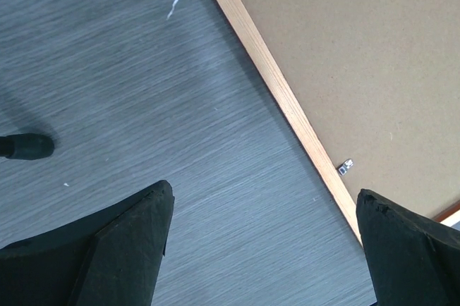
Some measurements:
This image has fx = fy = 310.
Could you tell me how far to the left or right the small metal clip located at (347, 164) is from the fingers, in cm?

Estimate: 7.5 centimetres right.

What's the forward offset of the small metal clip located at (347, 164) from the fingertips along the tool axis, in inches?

Still 3.7 inches.

